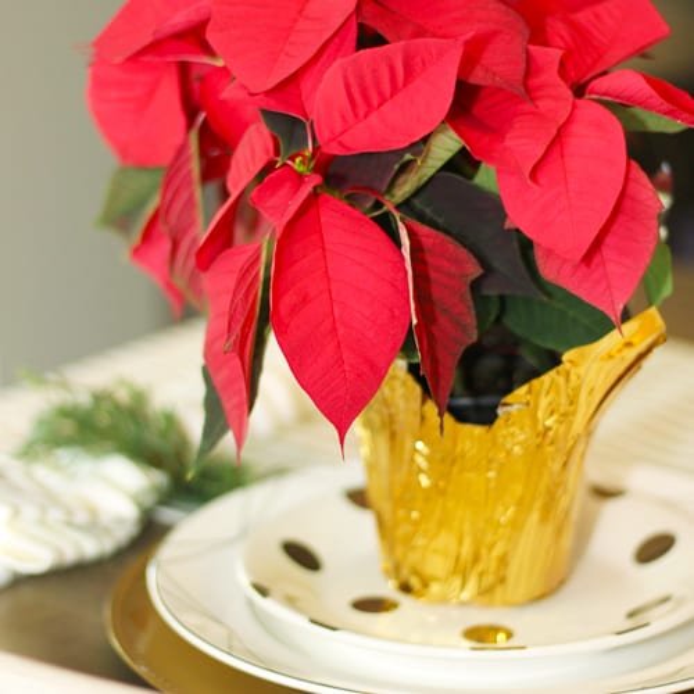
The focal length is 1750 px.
I'm about to grab the red leaf at pixel (337, 306). How wide is it? I need it in cm. Number only. 5.5
For a 21 cm opening, is the gold foil pot cover narrow enough? Yes
How long is the green pine sprig in actual size? I need it in cm. Number only. 14.0
Estimate the physical length of the gold foil pot cover from the picture. I need it in cm. Number only. 18.1
Distance from the green pine sprig at pixel (131, 439) to the red leaf at pixel (337, 306)? I need it in cm. Number only. 43.1
